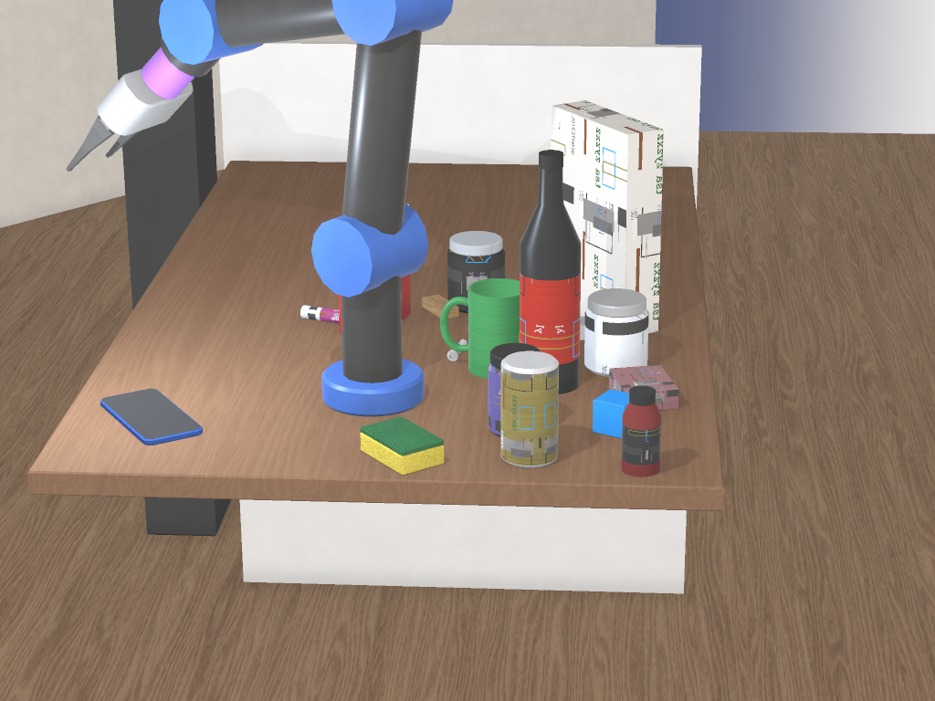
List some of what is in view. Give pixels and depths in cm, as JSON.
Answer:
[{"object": "box", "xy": [613, 198], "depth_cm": 282.5}, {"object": "battery", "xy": [320, 314], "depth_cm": 292.8}]

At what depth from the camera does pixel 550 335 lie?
8.695ft

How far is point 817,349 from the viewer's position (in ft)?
16.871

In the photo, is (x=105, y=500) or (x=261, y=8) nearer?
(x=261, y=8)

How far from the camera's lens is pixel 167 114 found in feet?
9.298

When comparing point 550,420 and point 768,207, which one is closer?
point 550,420

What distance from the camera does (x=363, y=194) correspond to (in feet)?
8.316

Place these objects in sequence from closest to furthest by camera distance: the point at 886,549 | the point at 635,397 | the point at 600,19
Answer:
1. the point at 635,397
2. the point at 886,549
3. the point at 600,19

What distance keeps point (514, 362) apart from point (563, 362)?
0.774 feet

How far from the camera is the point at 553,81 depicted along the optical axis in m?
3.626

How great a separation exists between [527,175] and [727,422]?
128.0cm

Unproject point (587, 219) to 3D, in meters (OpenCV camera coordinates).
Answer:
(0.162, -0.176, 2.889)

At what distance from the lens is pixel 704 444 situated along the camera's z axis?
2.528 meters

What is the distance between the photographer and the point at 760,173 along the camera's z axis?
21.598 ft

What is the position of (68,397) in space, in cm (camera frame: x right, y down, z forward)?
(-90.5, 10.7, 487.5)

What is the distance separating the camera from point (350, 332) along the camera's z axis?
2.611m

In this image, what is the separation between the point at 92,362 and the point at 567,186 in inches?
94.76

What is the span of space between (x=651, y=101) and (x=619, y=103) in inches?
2.12
